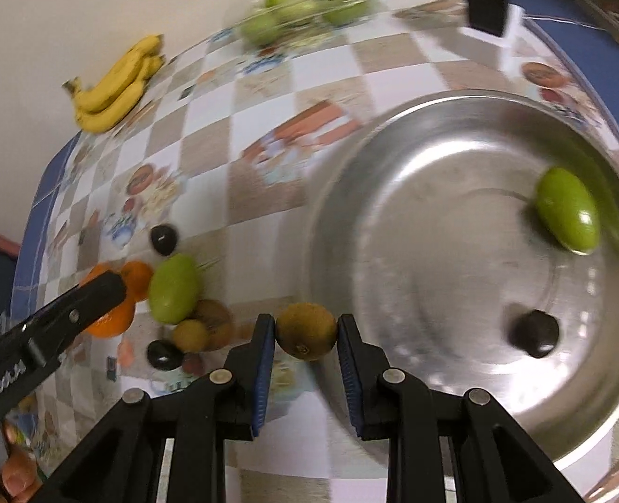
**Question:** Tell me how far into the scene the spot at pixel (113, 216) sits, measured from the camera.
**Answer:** 11.1in

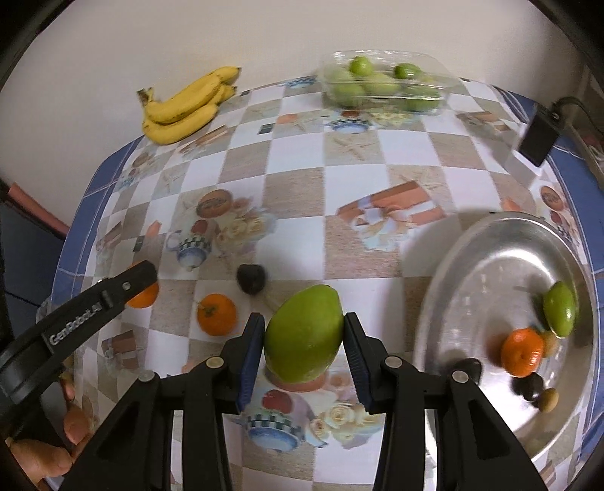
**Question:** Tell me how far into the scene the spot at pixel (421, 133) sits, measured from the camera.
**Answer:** 8.8in

